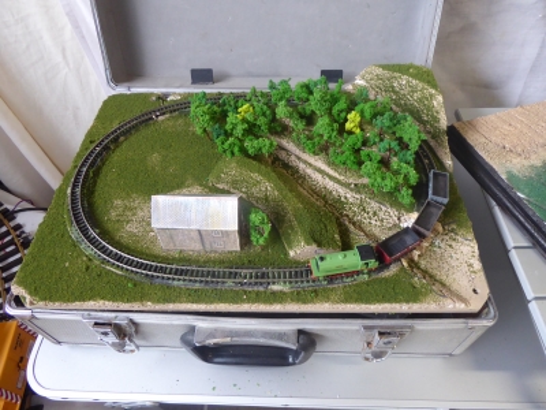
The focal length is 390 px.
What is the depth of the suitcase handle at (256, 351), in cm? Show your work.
Edges: (180, 342), (315, 346)
True size ≈ 11.9 cm
Size in pixels = sqrt((315 - 180)^2 + (346 - 342)^2) = 135 px
Depth = focal length * true size / size in pixels = 390 * 11.9 / 135 = 34.4 cm
